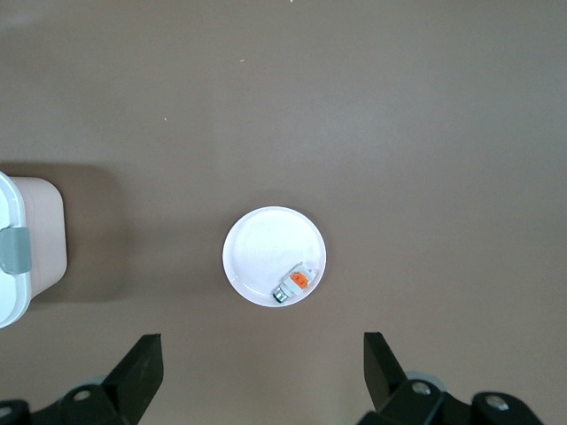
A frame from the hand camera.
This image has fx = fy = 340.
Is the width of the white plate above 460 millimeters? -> no
